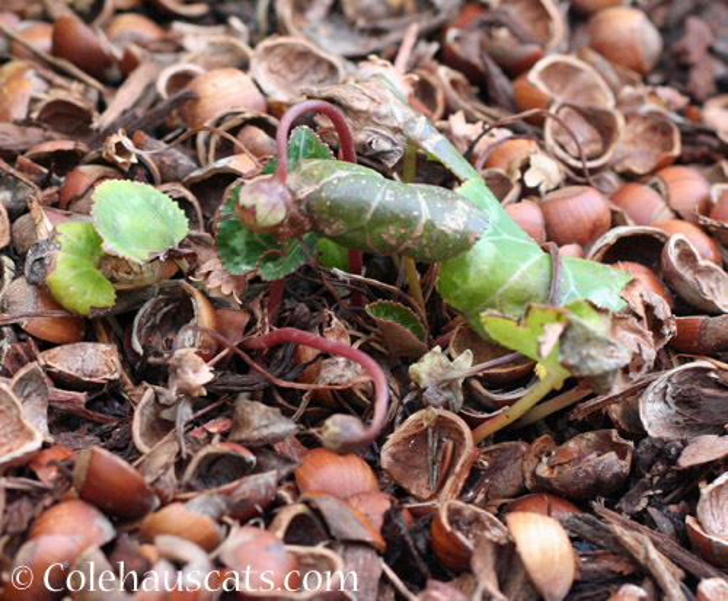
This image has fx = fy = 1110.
(1) How far off is the red stem at <342, 154> from whoever took this picture?
Solution: About 8.7 inches
(2) Which of these is closer to the viewer: the green leaf at <565, 341> or the green stem at <406, 259>?
Solution: The green leaf
(3) Distance of the brown shell fragment at <584, 466> from camera < 12 inches? Write 1 for yes and 0 for no.
Solution: 1
